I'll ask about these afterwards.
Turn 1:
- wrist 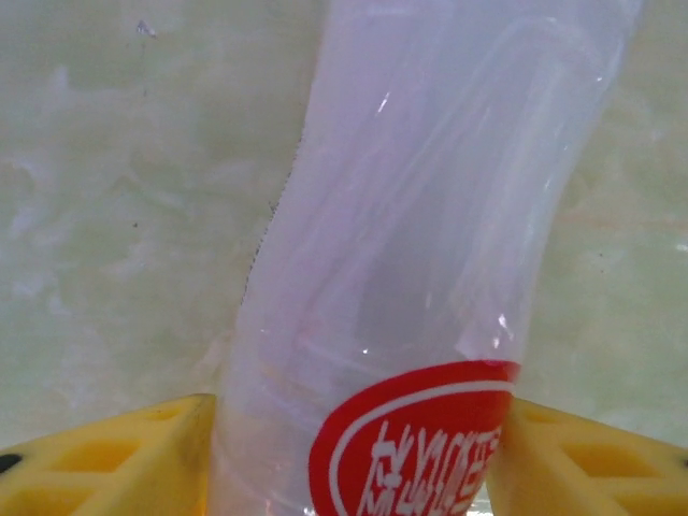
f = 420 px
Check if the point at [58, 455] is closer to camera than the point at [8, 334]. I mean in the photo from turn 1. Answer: Yep
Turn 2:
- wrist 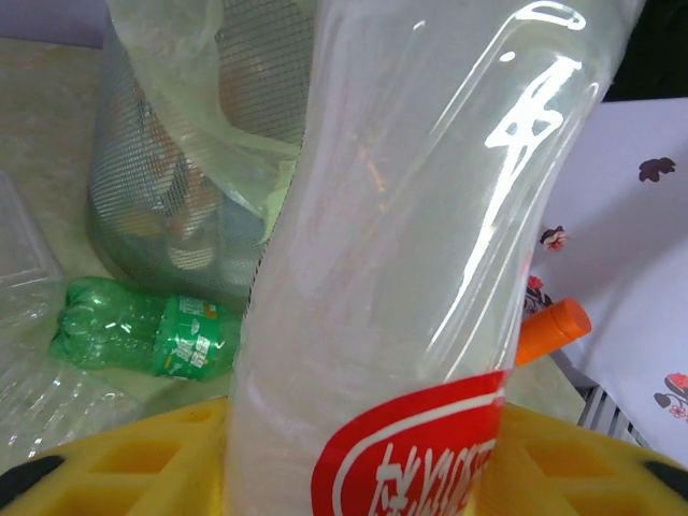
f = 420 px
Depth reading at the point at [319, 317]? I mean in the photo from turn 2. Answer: 2.6 inches
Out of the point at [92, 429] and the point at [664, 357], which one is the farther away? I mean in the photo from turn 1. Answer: The point at [664, 357]
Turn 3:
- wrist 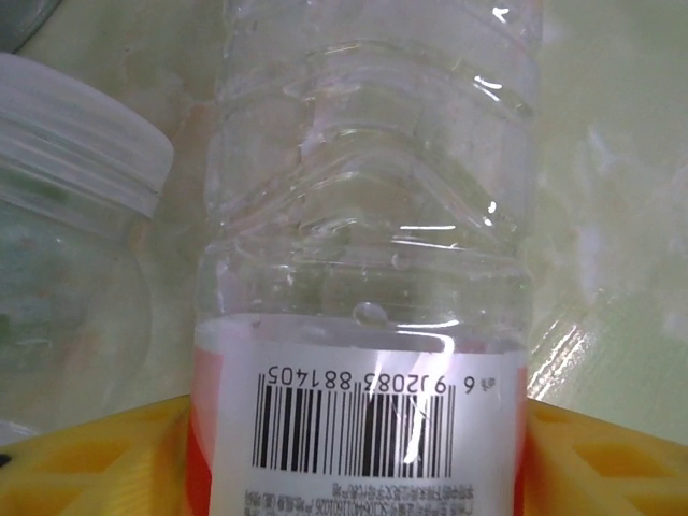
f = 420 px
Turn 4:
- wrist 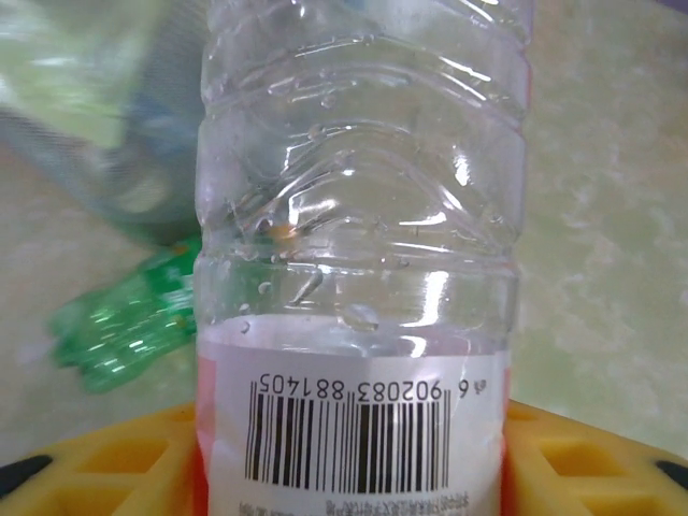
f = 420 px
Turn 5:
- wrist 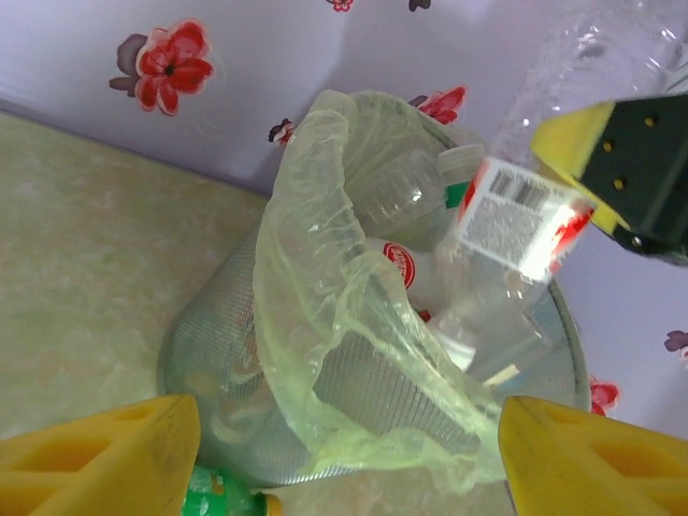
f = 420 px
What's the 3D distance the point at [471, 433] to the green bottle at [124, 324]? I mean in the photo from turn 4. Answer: 9.9 inches
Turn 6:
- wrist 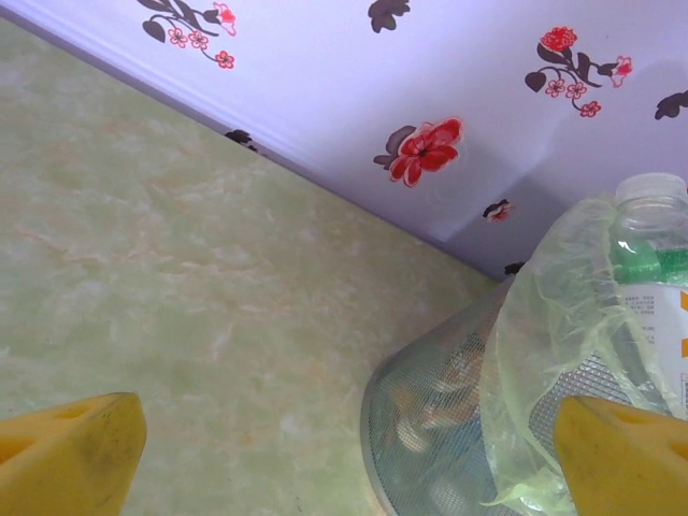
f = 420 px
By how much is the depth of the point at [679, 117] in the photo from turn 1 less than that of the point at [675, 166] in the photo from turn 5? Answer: 2.1 inches
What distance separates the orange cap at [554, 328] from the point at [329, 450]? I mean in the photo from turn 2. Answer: 21.6 inches
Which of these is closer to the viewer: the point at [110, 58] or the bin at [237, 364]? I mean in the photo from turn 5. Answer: The bin at [237, 364]
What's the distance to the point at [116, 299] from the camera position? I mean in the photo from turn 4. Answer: 10.2 inches
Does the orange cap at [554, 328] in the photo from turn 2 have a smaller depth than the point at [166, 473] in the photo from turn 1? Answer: Nope
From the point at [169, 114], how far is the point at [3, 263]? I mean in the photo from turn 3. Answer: 2.3 inches
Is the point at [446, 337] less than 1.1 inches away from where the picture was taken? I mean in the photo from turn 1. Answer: Nope
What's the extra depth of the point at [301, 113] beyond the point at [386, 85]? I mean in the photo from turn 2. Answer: 4.8 inches
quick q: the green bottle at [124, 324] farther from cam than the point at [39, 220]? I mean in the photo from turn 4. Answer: Nope
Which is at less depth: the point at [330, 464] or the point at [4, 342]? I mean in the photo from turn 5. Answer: The point at [330, 464]
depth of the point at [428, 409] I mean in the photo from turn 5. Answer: 7.8 inches
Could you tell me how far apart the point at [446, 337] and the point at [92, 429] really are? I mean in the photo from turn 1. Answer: 2.3 inches
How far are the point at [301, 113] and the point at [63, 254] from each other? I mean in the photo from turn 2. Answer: 10.3 inches
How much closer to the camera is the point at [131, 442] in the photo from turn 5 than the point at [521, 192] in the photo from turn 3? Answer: 2.1 inches
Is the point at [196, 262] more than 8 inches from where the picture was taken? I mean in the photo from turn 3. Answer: Nope
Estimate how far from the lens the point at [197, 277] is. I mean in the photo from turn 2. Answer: 12.6 inches
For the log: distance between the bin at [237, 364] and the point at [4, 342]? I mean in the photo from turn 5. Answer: 7.5 inches
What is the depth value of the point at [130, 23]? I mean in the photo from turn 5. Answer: 15.3 inches
